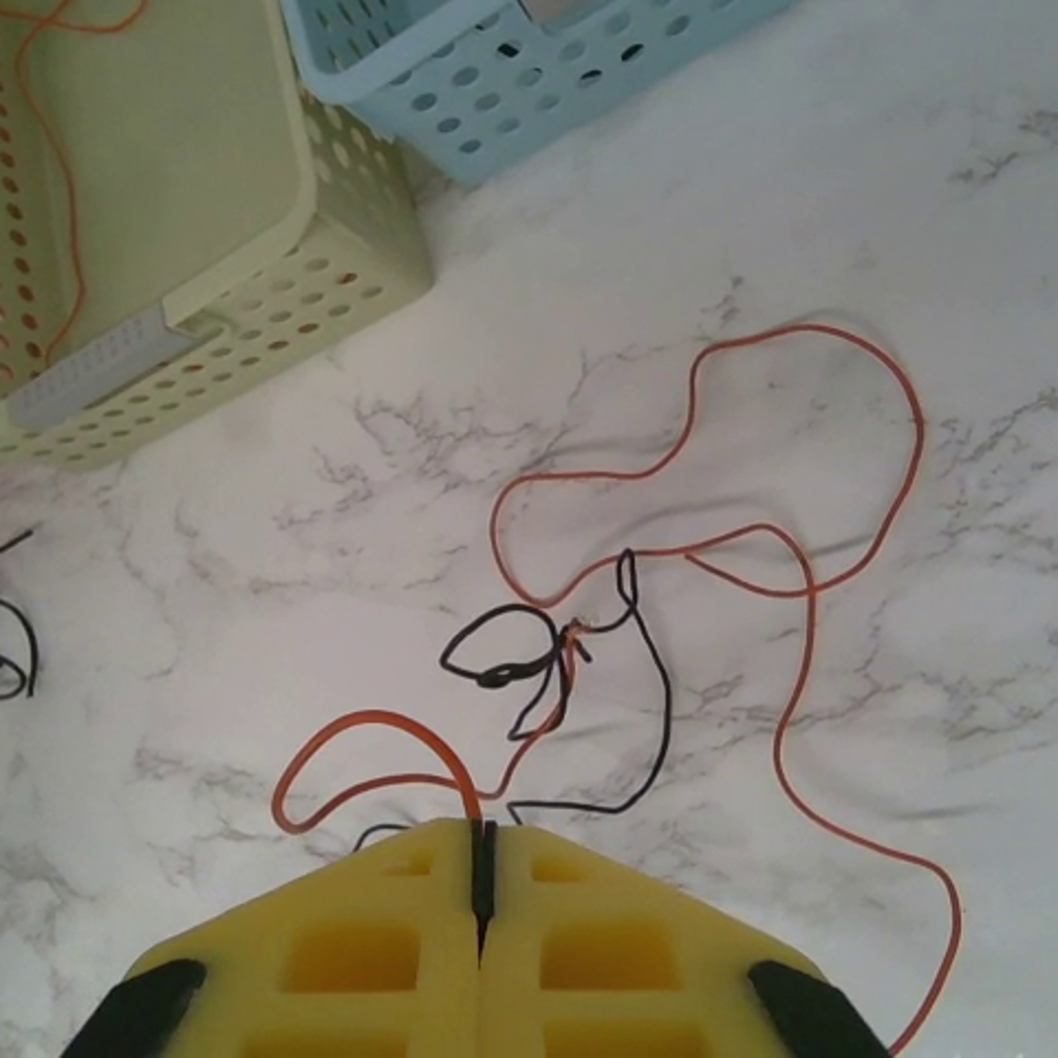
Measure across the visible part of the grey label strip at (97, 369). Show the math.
Physical size ≈ 1.7 cm
Edge pixels: (84, 347), (111, 393)
Size in the image = √((111 − 84)² + (393 − 347)²) = 53 px
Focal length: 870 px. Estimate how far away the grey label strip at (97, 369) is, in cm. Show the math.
Depth = focal length × physical size / size in the image = 870 × 1.7 / 53 = 27.9 cm
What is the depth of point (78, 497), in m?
0.41
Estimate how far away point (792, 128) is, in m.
0.27
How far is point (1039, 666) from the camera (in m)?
0.22
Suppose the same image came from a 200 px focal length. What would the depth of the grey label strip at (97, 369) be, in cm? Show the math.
Depth = focal length × physical size / size in the image = 200 × 1.7 / 53 = 6.4 cm
